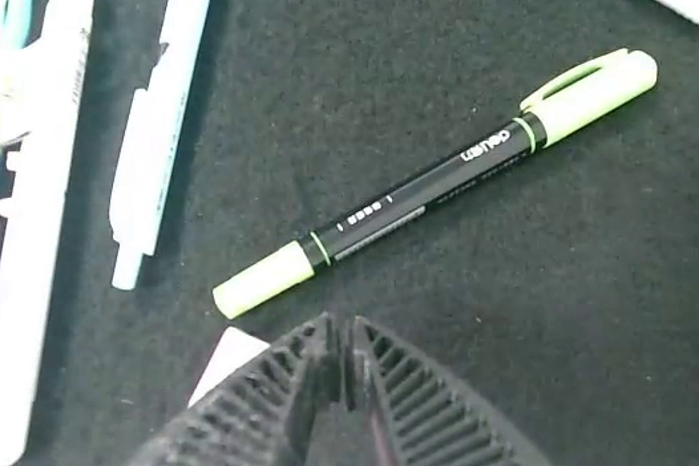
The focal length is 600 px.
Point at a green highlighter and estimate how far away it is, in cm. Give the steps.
Location: (596, 88)
Endpoints: (216, 304), (649, 57)
Span in the image = √((649 − 216)² + (304 − 57)²) = 498 px
Real span ≈ 14.2 cm
Depth = focal length × real span / span in the image = 600 × 14.2 / 498 = 17.1 cm
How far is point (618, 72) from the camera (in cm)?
17.5
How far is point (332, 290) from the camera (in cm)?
16.6
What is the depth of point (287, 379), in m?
0.11
